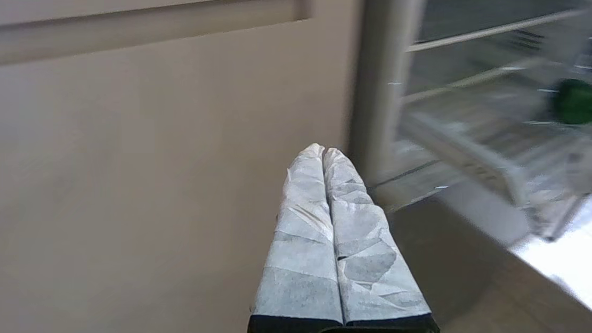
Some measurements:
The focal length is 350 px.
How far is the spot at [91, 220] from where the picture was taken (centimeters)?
48.4 cm
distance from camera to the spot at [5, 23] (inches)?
12.8 in
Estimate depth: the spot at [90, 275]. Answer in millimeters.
555 mm
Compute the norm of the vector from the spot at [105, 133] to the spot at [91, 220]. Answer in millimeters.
153 mm
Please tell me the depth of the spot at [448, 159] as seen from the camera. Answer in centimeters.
52.9 cm
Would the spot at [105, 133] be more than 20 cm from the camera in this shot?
yes
